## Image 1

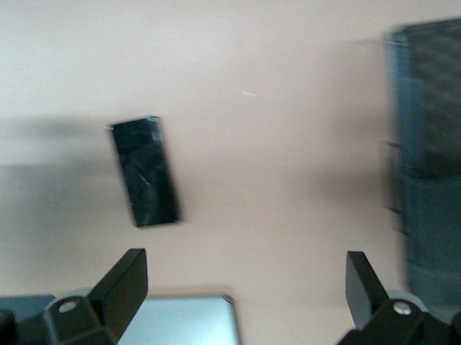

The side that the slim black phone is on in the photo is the left.
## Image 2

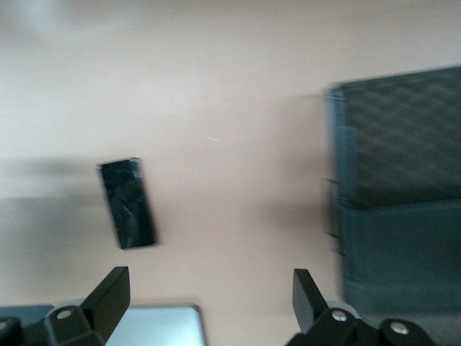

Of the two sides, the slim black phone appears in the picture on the left.
